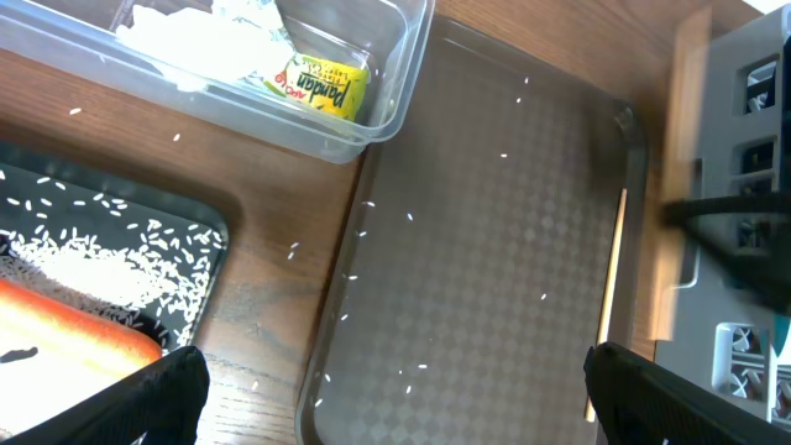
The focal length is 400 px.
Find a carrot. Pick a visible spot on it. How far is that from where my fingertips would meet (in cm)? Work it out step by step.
Where the fingertips would meet: at (394, 365), depth ~ 9.5 cm
Carrot: at (83, 338), depth ~ 24.6 cm
Forward = object depth - fingertip depth = 24.6 - 9.5 = 15.1 cm
Right of the fingertips ~ -19.4 cm
Down from the fingertips ~ 3.7 cm
Distance = sqrt(forward**2 + right**2 + down**2) = sqrt(15.1**2 + (-19.4)**2 + 3.7**2) = 24.9 cm
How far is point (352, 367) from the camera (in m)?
0.318
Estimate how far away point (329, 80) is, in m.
0.335
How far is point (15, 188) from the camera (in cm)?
26.6
